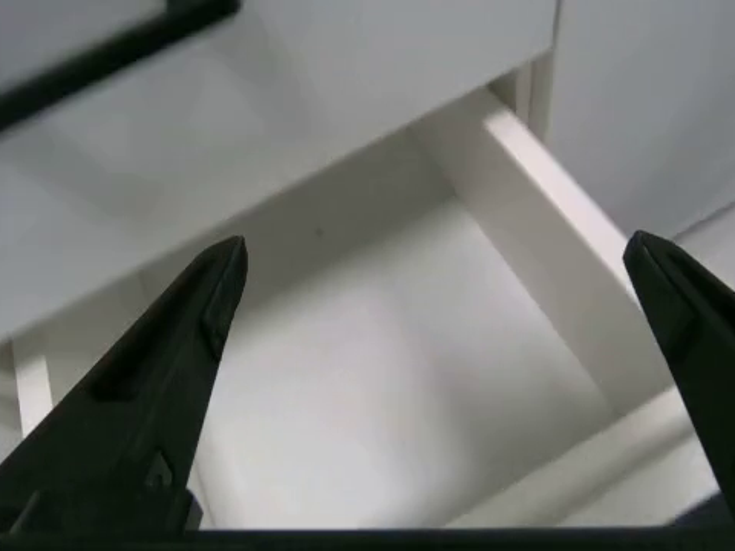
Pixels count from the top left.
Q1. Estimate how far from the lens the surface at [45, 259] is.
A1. Looks like 0.225m.

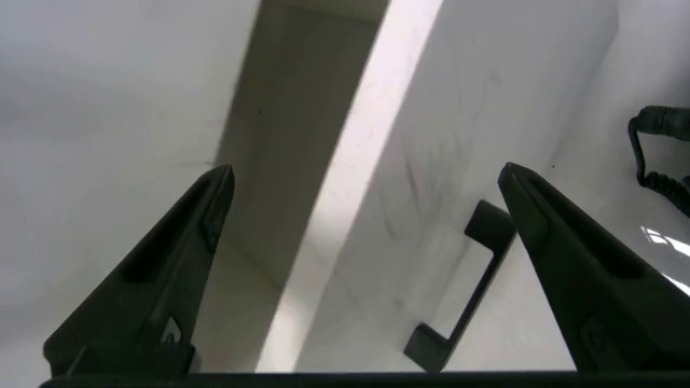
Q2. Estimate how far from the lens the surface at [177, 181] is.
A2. Looks like 0.145m.

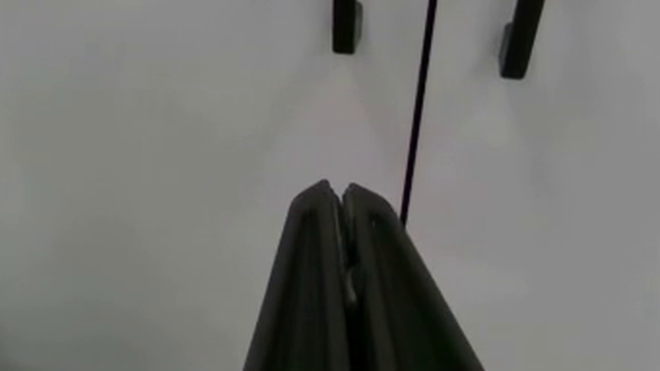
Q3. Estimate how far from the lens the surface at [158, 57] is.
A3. Looks like 0.335m.

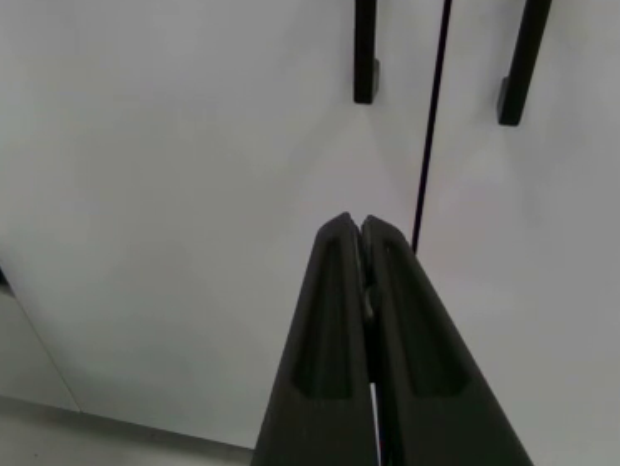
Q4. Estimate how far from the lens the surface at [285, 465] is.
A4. Looks like 0.065m.

